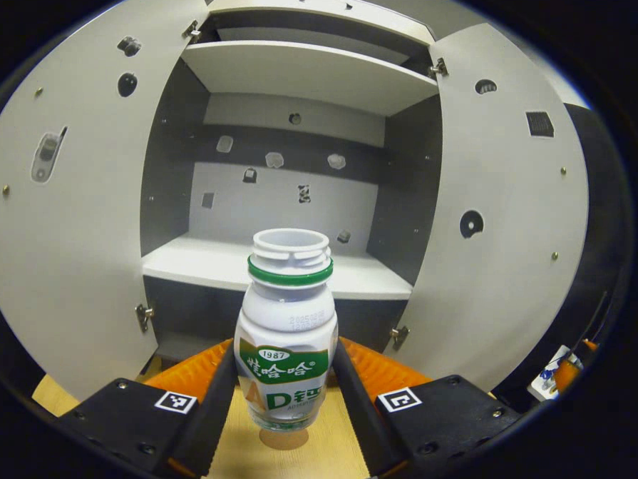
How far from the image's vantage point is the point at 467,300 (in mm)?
248

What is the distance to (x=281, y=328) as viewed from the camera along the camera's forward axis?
91mm

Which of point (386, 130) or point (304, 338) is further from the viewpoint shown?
point (386, 130)

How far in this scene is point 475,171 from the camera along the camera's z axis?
252 mm

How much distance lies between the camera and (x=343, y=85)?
404mm

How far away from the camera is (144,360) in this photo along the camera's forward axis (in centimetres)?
25.0

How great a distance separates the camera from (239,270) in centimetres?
35.8

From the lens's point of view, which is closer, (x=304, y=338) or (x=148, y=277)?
(x=304, y=338)

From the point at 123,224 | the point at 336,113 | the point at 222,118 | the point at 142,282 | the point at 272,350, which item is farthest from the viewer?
the point at 336,113

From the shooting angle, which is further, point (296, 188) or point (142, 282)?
point (296, 188)

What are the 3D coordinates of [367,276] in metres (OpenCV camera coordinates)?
(0.095, 0.080, 0.428)

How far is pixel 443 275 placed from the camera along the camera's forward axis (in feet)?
1.00

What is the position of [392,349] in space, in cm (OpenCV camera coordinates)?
(14.9, 23.6, 37.7)

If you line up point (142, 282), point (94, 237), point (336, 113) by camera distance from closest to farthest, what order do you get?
1. point (94, 237)
2. point (142, 282)
3. point (336, 113)

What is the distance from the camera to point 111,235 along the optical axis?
0.621 feet

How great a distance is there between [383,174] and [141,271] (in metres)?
0.60

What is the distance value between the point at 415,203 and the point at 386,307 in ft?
0.80

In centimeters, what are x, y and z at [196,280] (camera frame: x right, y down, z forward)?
(-17.9, 6.9, 29.6)

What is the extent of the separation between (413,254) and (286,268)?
381 mm

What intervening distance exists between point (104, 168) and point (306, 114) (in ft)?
1.68

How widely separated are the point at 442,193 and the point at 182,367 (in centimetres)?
39.8

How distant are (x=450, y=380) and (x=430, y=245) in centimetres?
30.4

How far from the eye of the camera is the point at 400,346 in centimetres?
35.5
